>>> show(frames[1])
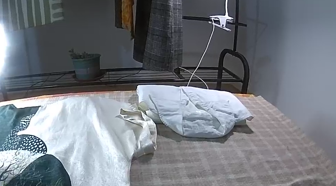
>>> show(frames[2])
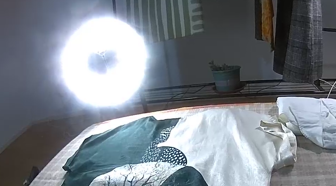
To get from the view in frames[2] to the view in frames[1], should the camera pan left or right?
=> right
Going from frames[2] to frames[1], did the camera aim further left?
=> no
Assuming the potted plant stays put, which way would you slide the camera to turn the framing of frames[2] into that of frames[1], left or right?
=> right
